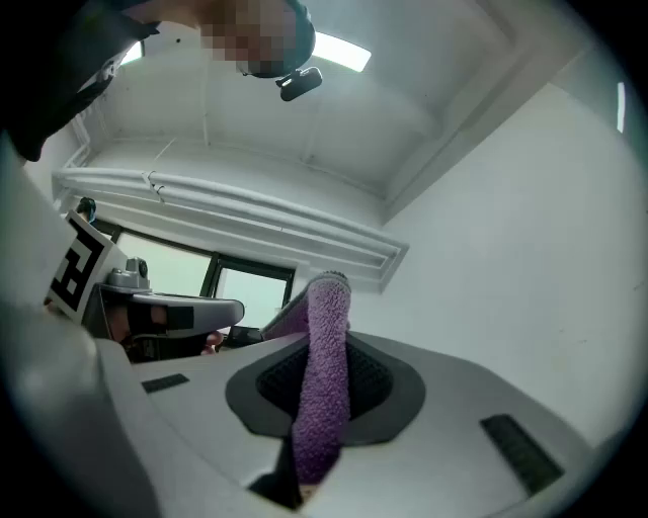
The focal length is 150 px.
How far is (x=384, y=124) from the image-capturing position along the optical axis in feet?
4.559

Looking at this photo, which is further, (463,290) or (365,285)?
(365,285)

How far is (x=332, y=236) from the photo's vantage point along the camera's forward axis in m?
1.466

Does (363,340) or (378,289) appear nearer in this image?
(363,340)

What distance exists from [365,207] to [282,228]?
4.019 feet

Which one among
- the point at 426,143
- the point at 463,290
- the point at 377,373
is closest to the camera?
the point at 377,373

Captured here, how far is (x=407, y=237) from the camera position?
1.506 meters

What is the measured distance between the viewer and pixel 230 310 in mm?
142

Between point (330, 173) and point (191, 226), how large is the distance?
1.895m

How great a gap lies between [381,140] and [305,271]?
6.004 feet

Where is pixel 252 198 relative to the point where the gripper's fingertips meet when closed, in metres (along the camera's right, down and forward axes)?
(-0.573, -0.519, 0.988)

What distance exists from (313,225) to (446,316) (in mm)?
1310

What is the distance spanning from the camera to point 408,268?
4.638 feet

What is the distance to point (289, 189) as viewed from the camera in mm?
1735

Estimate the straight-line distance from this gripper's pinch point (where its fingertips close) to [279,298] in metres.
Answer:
1.654

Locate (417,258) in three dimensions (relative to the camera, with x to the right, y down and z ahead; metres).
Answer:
(0.860, 0.005, 1.323)

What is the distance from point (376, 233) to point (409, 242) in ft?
1.370

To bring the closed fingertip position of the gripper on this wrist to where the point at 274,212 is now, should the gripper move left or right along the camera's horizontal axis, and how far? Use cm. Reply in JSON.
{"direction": "left", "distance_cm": 43.9}

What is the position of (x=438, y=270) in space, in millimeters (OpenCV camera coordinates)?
(903, 102, 1070)

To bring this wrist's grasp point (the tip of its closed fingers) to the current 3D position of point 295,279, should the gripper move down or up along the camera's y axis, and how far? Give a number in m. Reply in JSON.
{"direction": "down", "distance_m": 0.158}

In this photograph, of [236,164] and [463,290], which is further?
[236,164]

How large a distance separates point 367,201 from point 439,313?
5.588ft

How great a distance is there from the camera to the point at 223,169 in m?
1.546

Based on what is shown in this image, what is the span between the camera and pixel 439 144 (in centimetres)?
116.5

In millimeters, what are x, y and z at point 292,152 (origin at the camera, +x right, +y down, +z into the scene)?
(-468, -1446, 1828)

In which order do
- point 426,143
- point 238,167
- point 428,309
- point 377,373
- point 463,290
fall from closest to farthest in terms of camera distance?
point 377,373
point 463,290
point 428,309
point 426,143
point 238,167

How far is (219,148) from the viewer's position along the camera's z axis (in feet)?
5.362
